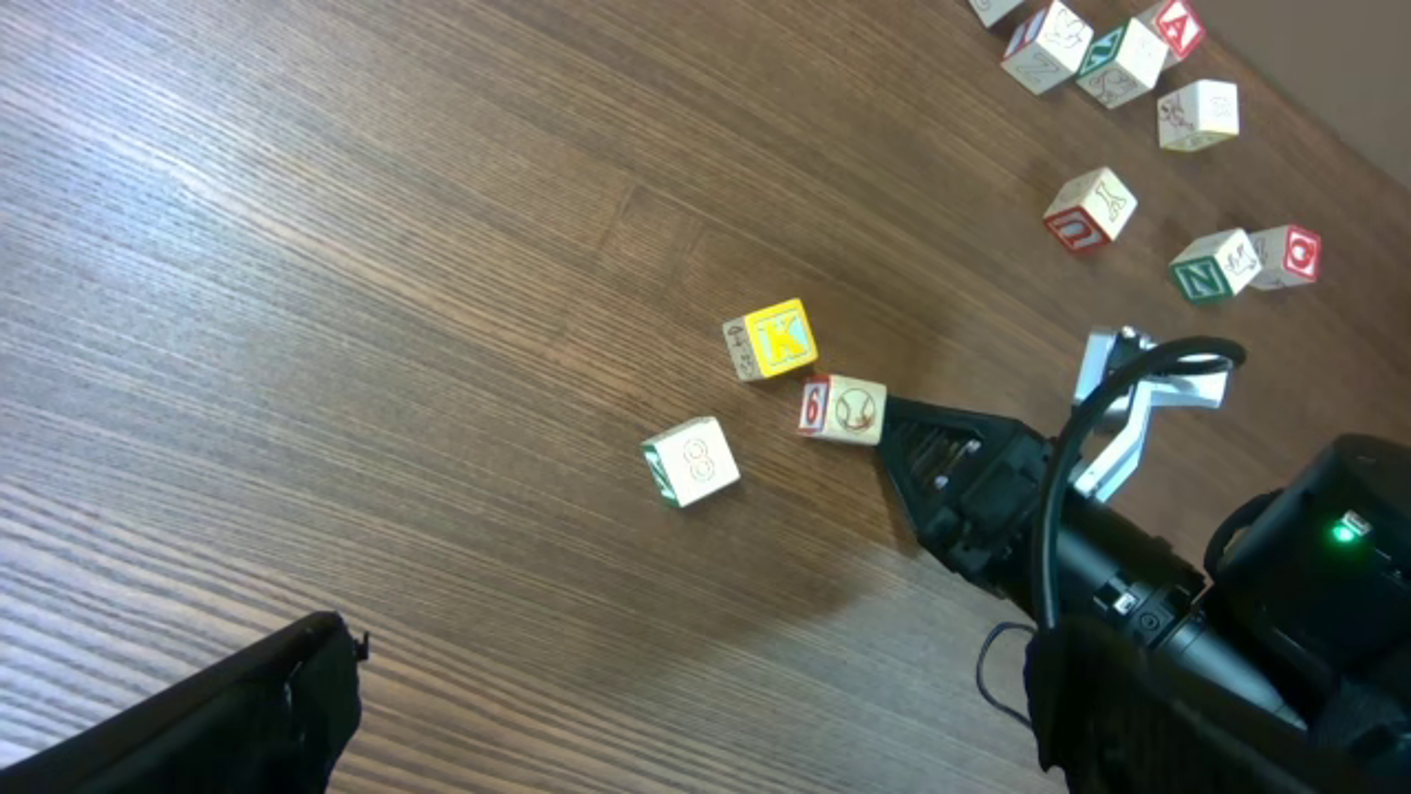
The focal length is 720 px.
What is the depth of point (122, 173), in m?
0.273
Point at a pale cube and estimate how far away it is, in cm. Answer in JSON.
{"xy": [688, 453], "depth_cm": 30.6}
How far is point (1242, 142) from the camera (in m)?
0.460
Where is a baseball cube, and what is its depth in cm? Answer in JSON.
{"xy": [1090, 210], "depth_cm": 38.1}
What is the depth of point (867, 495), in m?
0.366
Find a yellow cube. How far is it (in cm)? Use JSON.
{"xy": [772, 345], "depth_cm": 32.1}
